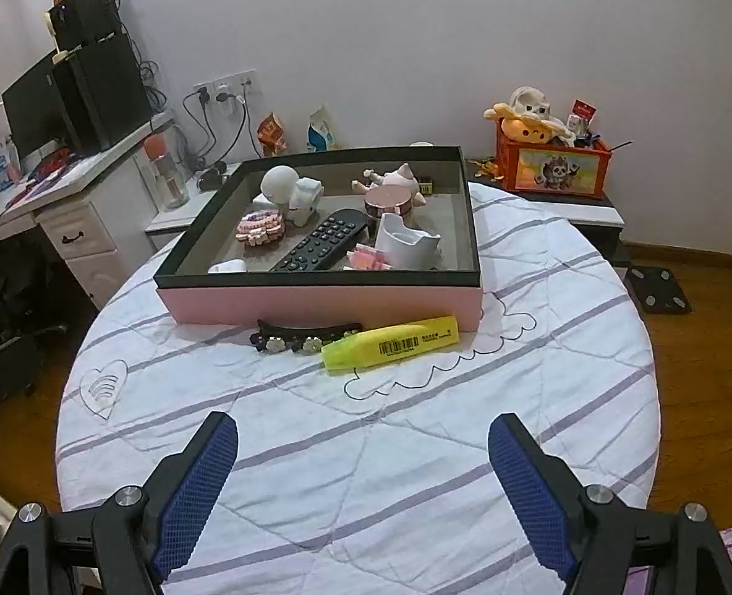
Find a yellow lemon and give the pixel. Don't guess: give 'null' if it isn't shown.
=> null
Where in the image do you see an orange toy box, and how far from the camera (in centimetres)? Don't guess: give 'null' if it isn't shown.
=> (554,167), 95.5cm
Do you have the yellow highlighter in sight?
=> Yes.
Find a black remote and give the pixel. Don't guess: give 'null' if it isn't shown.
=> (320,240)
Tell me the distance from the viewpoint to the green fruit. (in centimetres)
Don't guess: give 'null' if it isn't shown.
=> null
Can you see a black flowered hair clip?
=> Yes.
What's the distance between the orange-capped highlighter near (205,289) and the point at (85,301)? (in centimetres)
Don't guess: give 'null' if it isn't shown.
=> null
